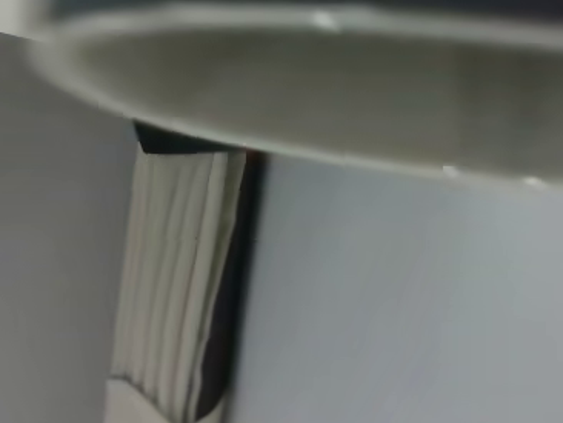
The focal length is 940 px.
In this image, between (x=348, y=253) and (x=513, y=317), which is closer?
(x=513, y=317)

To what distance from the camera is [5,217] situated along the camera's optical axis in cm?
127.4

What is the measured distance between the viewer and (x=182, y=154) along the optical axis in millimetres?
1140

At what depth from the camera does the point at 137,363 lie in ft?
3.823

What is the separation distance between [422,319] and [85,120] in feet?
2.246

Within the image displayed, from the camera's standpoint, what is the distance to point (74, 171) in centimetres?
128.7

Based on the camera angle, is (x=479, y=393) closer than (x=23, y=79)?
Yes

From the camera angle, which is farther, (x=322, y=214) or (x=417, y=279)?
(x=322, y=214)

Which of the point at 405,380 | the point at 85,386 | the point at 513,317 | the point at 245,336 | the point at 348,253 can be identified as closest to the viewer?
the point at 513,317

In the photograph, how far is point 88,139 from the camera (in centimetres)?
129.2

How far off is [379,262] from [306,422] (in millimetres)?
203

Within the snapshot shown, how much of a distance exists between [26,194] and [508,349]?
811 mm

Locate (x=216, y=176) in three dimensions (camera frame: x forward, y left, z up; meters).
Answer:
(1.138, 0.078, 0.042)

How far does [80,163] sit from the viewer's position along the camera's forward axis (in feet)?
4.227

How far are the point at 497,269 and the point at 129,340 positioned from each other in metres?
0.625

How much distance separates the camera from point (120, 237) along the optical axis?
1.286 metres

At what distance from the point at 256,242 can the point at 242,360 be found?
0.472ft

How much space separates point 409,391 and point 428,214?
5.78 inches

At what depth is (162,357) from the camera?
1.145 meters

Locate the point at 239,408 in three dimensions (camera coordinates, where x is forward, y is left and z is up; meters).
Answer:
(1.124, 0.050, -0.234)

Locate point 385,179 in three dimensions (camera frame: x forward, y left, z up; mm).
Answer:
(857, -95, 30)

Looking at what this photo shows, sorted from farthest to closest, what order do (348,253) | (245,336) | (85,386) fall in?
1. (85,386)
2. (245,336)
3. (348,253)

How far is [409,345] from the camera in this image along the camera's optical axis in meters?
0.775
